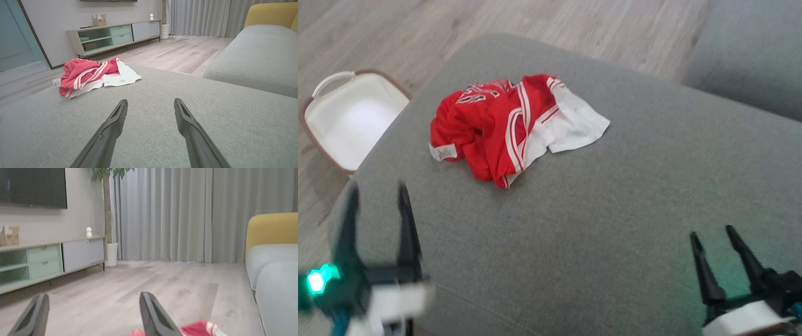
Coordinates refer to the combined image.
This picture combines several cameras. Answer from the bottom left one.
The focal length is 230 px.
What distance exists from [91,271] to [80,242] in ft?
2.26

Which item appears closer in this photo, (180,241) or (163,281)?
(163,281)

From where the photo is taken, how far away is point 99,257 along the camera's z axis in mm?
3022

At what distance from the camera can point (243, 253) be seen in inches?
144.13

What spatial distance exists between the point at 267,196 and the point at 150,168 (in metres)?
1.69

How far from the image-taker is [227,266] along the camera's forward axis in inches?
132.86

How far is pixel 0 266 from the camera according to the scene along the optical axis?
1.75m

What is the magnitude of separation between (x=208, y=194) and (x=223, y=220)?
17.11 inches

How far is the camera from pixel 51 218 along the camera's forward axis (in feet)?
8.59

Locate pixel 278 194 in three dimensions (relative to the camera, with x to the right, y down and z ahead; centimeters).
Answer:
(165.2, -72.7, 350.9)

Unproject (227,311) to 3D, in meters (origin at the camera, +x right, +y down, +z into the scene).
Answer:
(0.535, 0.416, 1.705)

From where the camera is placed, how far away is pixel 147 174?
3.97m

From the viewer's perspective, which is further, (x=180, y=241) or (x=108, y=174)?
(x=180, y=241)

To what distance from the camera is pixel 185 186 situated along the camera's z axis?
12.500 ft

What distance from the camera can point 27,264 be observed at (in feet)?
6.09

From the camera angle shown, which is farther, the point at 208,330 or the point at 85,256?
the point at 85,256

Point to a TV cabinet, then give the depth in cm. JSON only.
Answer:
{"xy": [18, 264], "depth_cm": 181.8}

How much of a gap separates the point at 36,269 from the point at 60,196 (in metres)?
1.06
